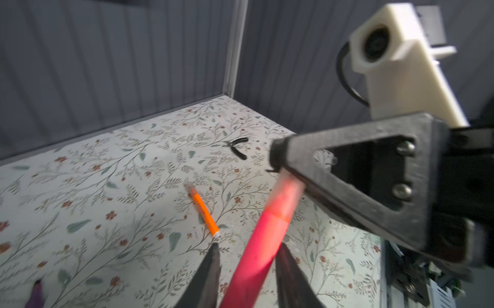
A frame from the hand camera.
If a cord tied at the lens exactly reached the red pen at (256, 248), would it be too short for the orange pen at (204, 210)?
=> Yes.
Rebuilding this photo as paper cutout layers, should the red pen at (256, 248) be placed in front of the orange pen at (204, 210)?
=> Yes.
